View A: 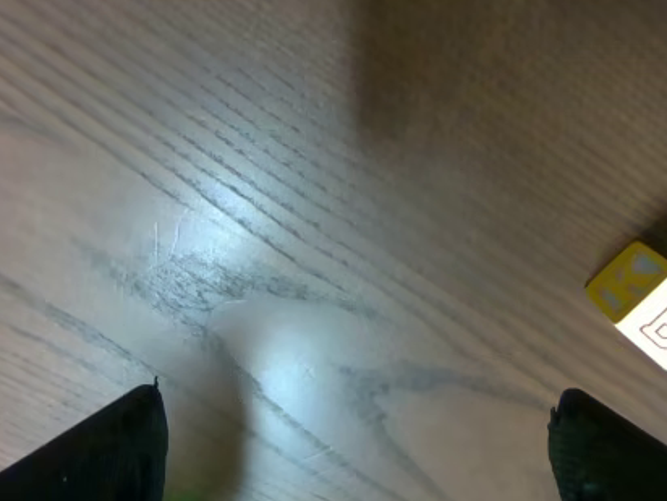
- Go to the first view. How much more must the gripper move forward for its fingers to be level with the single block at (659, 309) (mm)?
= 84
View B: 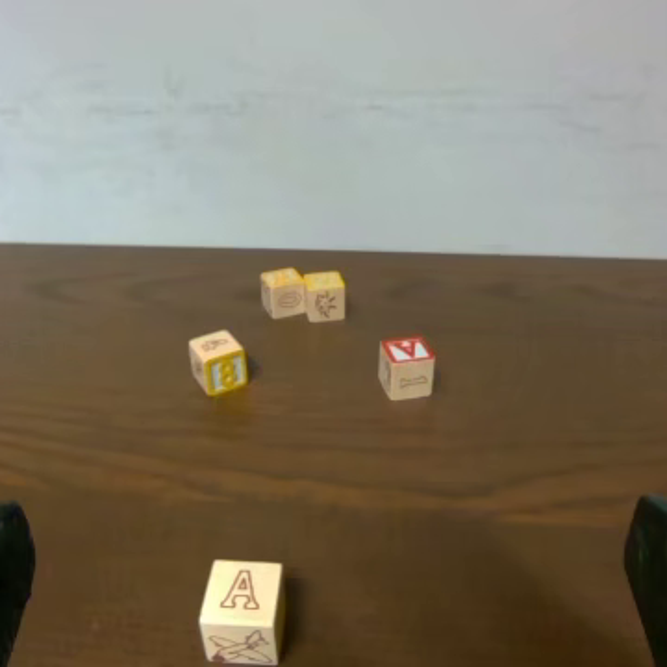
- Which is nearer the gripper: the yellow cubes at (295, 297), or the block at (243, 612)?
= block
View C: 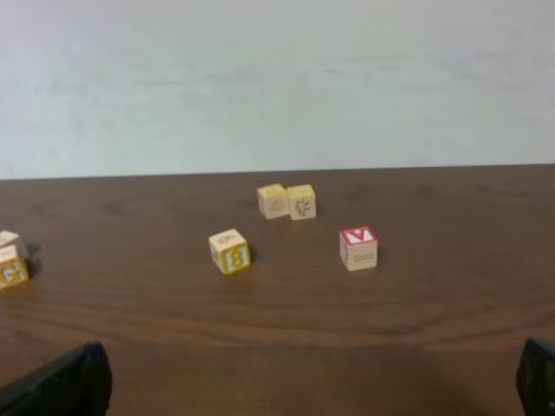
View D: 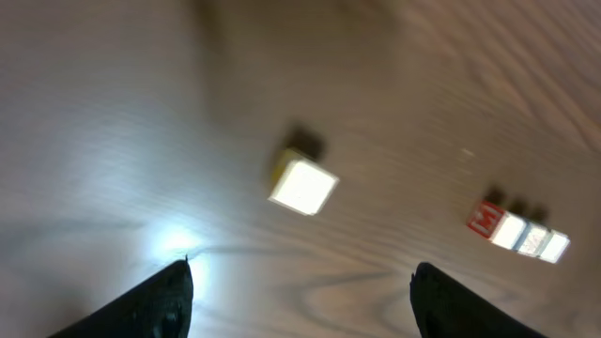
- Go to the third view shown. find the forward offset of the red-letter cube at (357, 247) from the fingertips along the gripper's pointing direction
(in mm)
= 272
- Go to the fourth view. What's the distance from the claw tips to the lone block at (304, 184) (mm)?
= 102
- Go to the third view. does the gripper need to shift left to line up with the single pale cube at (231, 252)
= Yes.
